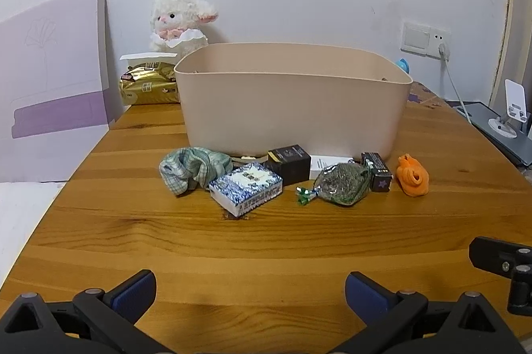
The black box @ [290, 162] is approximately 4.7cm in width.
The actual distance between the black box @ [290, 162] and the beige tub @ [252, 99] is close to 8.2cm.
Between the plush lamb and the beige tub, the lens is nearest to the beige tub.
